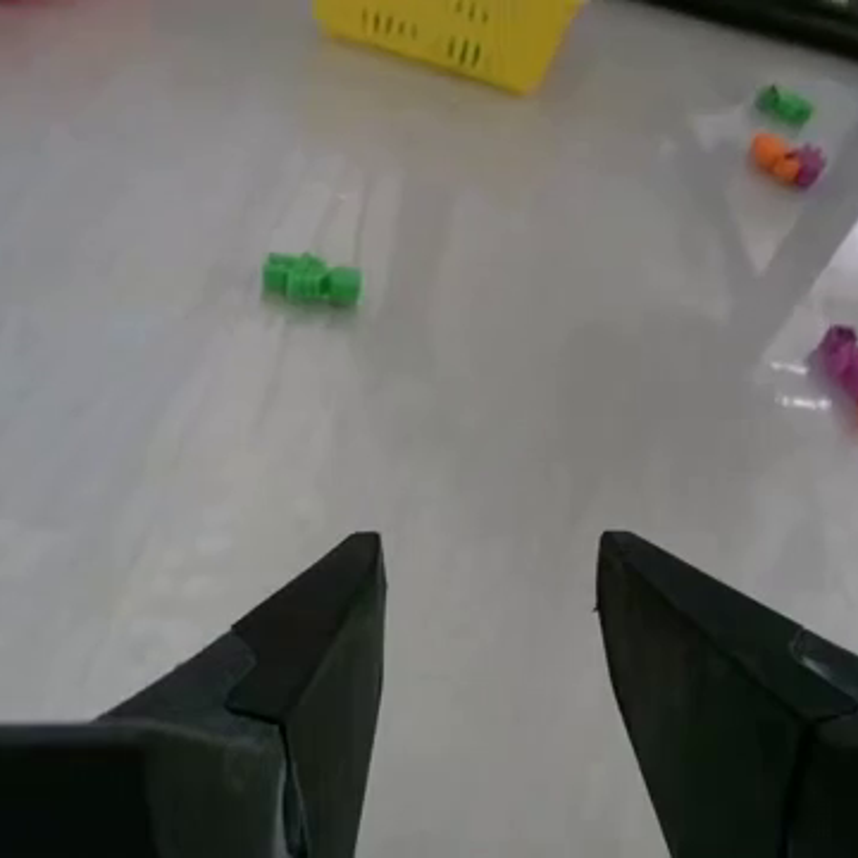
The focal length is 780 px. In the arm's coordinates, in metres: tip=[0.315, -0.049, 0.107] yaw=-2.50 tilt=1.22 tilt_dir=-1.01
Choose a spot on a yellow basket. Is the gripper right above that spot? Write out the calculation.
Yellow basket: at (489, 39)
Spot straight below the gripper: (377, 820)
Gap right in the image ~ 0.027 m
Gap up in the image ~ 0.364 m
Image right, in the arm's axes = (cos(yaw), sin(yaw)) = (cos(-2.50), sin(-2.50)) = (-0.801, -0.598)
Image up, in the arm's axes = (-sin(yaw), cos(yaw)) = (0.598, -0.801)
Move = gap right * image right + gap up * image up = 0.027 * (-0.801, -0.598) + 0.364 * (0.598, -0.801) = (0.196, -0.308) m
Target = tip + move = (0.315, -0.049) + (0.196, -0.308) = (0.511, -0.357) m
Distance to move = sqrt(0.196**2 + (-0.308)**2) = 0.365 m
Lined up (within 0.02 m)? 0.365 >= 0.02, so no
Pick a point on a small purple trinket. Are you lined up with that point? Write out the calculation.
Small purple trinket: at (849, 361)
Spot straight below the gripper: (377, 820)
Gap right in the image ~ 0.173 m
Gap up in the image ~ 0.179 m
Image right, in the arm's axes = (cos(yaw), sin(yaw)) = (cos(-2.50), sin(-2.50)) = (-0.801, -0.598)
Image up, in the arm's axes = (-sin(yaw), cos(yaw)) = (0.598, -0.801)
Move = gap right * image right + gap up * image up = 0.173 * (-0.801, -0.598) + 0.179 * (0.598, -0.801) = (-0.032, -0.247) m
Target = tip + move = (0.315, -0.049) + (-0.032, -0.247) = (0.283, -0.296) m
Distance to move = sqrt((-0.032)**2 + (-0.247)**2) = 0.249 m
Lined up (within 0.02 m)? 0.249 >= 0.02, so no
